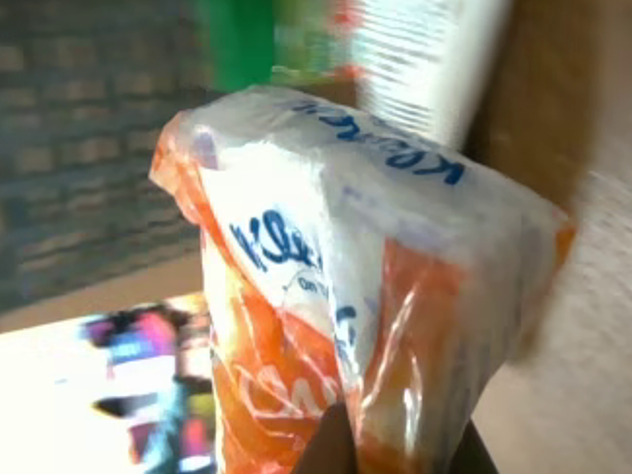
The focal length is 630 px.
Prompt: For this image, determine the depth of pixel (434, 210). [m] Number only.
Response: 0.077

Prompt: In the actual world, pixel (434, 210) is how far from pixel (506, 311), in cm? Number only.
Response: 1.5

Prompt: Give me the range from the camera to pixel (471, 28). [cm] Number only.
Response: 17.7

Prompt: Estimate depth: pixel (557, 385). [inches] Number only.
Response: 8.5

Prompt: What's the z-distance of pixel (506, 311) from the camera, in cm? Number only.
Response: 7.6

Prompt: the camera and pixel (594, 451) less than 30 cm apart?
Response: Yes.

